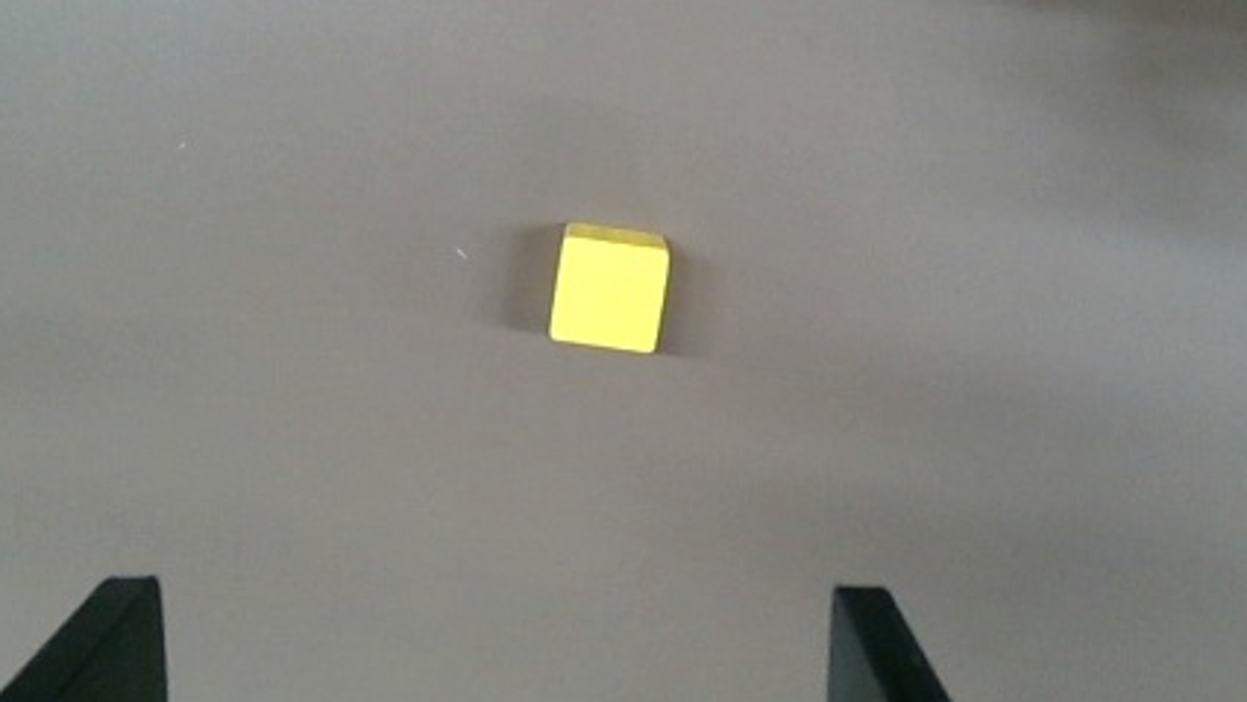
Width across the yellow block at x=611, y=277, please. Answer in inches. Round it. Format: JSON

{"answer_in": 2}

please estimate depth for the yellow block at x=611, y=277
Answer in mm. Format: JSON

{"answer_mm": 524}

